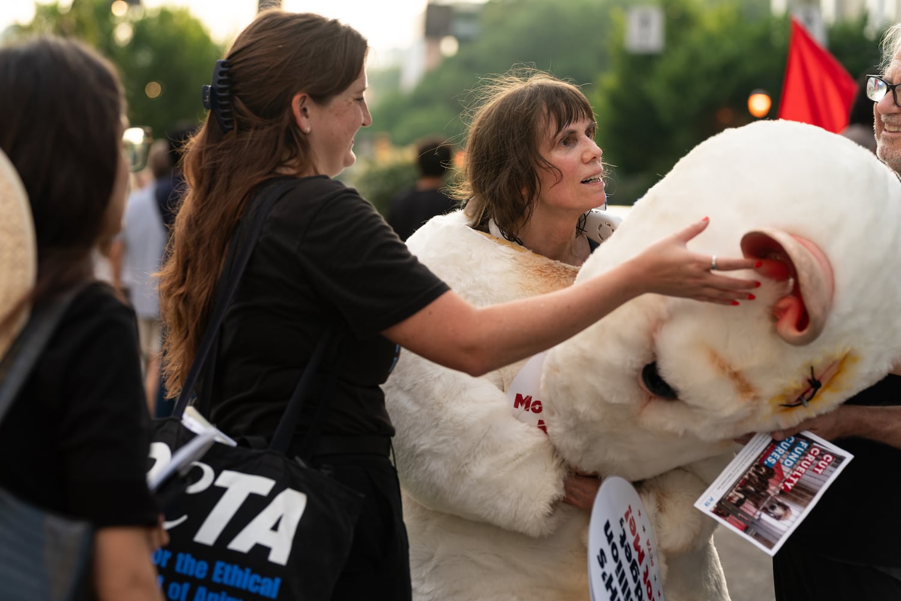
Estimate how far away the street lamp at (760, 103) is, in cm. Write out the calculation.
Endpoints: (759, 89), (759, 118)
Real span ≈ 25.5 cm
Span in pixels = 118 − 89 = 29 px
Focal length ≈ 1020 px
Distance = focal length × real span / span in pixels = 1020 × 25.5 / 29 = 896.9 cm
